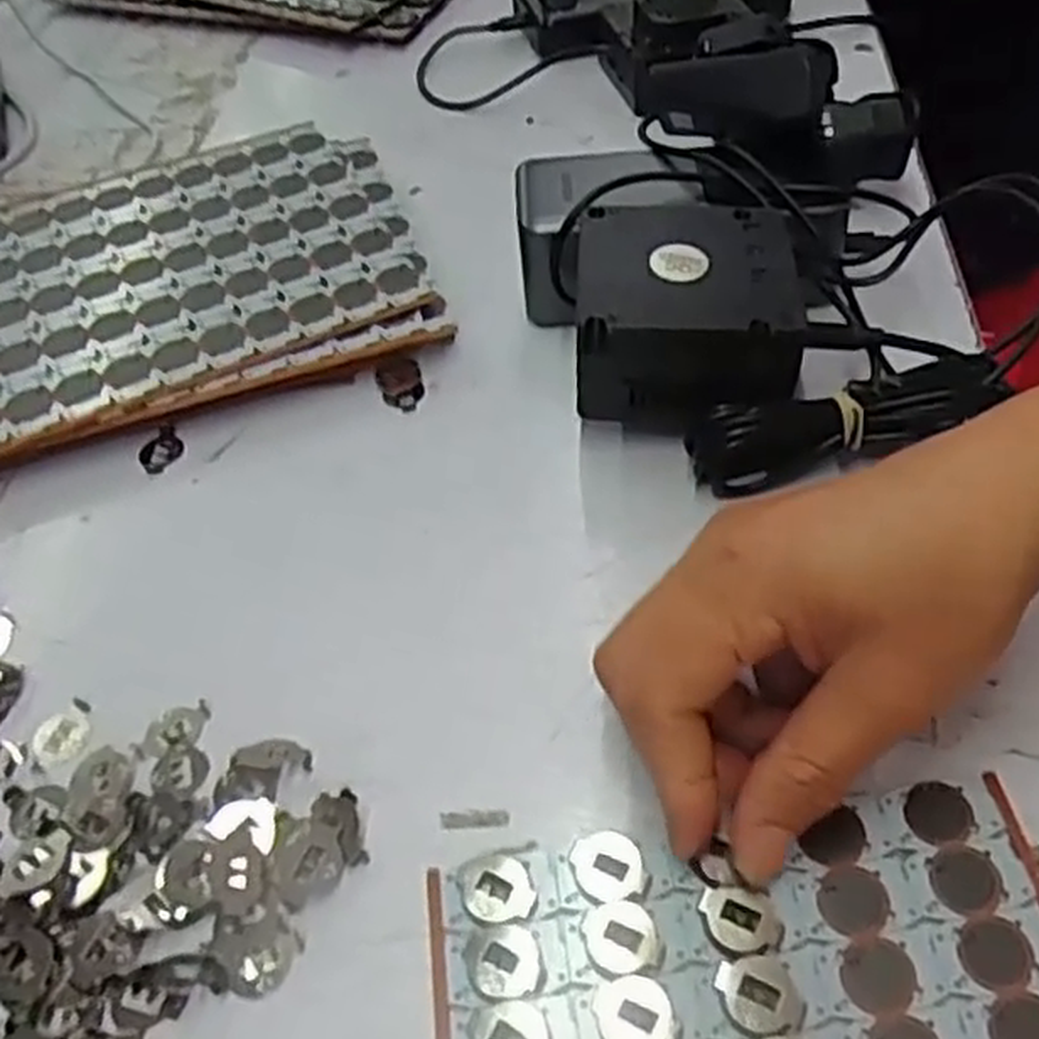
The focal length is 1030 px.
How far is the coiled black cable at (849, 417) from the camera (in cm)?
35.7
